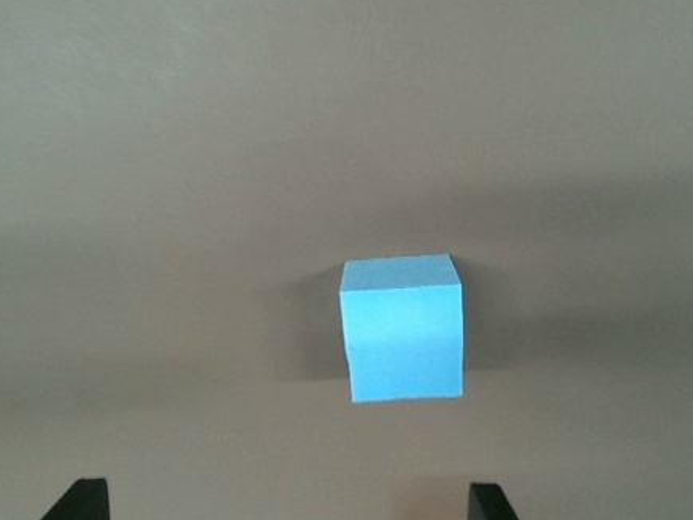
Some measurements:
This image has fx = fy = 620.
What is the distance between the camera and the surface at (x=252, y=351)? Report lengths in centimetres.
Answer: 37.6 cm.
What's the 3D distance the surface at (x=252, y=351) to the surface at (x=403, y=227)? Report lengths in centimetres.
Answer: 11.9 cm.
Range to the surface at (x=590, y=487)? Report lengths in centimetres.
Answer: 39.0 cm.
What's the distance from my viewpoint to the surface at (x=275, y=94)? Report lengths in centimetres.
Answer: 33.5 cm.
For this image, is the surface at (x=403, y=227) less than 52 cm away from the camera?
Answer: Yes.
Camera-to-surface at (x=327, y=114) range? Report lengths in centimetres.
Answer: 33.7 cm.
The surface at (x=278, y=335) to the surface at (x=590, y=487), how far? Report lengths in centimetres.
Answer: 22.2 cm.
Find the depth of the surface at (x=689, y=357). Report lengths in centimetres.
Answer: 36.4 cm.
